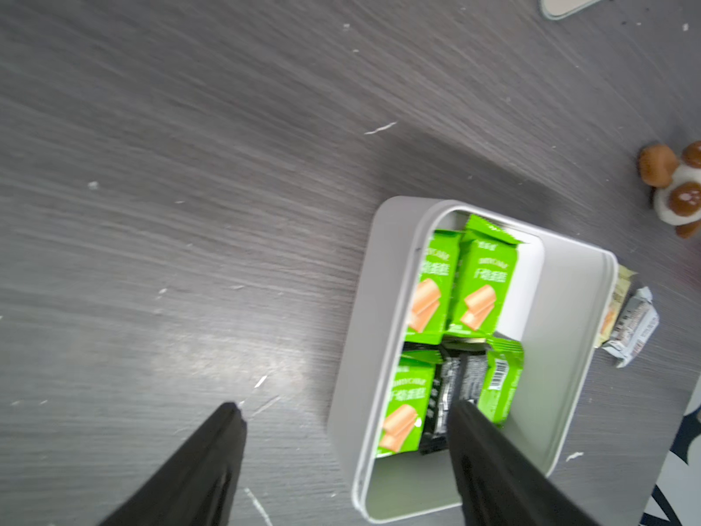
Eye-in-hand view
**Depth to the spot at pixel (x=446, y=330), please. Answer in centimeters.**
Roughly 20.9 cm

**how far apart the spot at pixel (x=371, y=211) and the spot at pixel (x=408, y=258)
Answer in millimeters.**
Roughly 57 mm

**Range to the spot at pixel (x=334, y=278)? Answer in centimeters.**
Roughly 19.9 cm

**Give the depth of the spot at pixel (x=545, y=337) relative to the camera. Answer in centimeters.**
Roughly 26.7 cm

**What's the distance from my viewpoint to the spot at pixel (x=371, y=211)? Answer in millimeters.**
Roughly 199 mm

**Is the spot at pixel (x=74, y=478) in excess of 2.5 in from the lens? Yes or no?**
Yes

